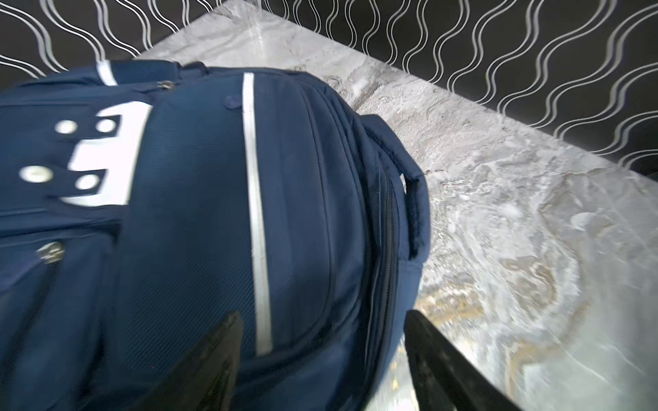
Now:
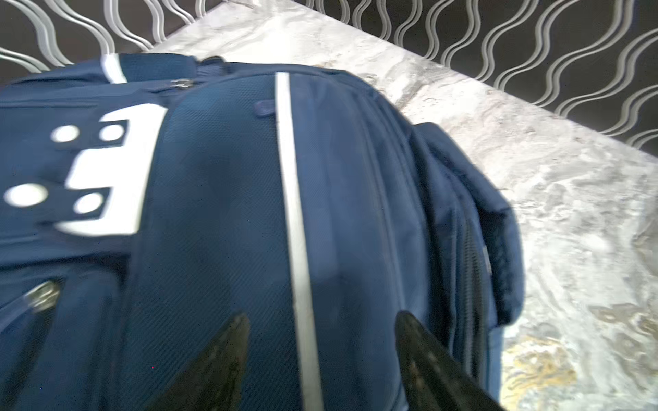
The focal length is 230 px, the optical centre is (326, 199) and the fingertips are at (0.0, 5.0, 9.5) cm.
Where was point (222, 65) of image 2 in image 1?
[201, 69]
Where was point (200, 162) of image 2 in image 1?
[180, 147]
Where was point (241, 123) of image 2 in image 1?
[213, 115]
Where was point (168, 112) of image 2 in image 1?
[154, 108]
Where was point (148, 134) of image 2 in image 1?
[137, 125]
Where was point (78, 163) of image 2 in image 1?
[79, 150]
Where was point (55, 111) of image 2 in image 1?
[55, 108]
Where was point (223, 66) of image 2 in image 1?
[202, 70]
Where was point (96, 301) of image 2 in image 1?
[94, 256]
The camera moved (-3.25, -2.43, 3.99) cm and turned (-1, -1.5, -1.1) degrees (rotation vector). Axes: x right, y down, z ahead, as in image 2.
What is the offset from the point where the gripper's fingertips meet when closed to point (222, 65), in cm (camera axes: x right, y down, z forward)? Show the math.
In image 1: (201, 69)
Lens distortion: small
Corrected for the turn = (201, 69) rotated by (1, 1.5, 1.1) degrees = (210, 63)
Disparity in x = 210 - 222 = -12 px
Pixels from centre = 210 - 326 = -116 px
Depth = (focal length * move right - pixels from centre * move ahead) / disparity = (230 * (-3.25) - (-116) * 3.99) / (-12) = (-747.5 - (-462.84)) / (-12) = -284.66 / (-12) = 23.7 cm
Right of the camera: about -10.8 cm
Down from the camera: about -12.9 cm
From the fingertips = (right, down, depth) - fingertips = (-10.8, -12.9, 23.7) - (0.0, 5.0, 9.5) = (-10.8, -17.9, 14.2) cm
Between the fingers? no
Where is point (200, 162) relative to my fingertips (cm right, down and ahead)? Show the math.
In image 1: (180, 147)
Lens distortion: small
Corrected for the turn = (180, 147) rotated by (1, 1.5, 1.1) degrees = (189, 141)
Disparity in y = 141 - 162 = -21 px
Pixels from centre = 141 - 199 = -58 px
Depth = (focal length * move down - pixels from centre * move ahead) / disparity = (230 * (-2.43) - (-58) * 3.99) / (-21) = (-558.9 - (-231.42)) / (-21) = -327.48 / (-21) = 15.6 cm
Right of the camera: about -8.5 cm
Down from the camera: about -2.3 cm
From the fingertips = (right, down, depth) - fingertips = (-8.5, -2.3, 15.6) - (0.0, 5.0, 9.5) = (-8.5, -7.3, 6.1) cm
Between the fingers? no
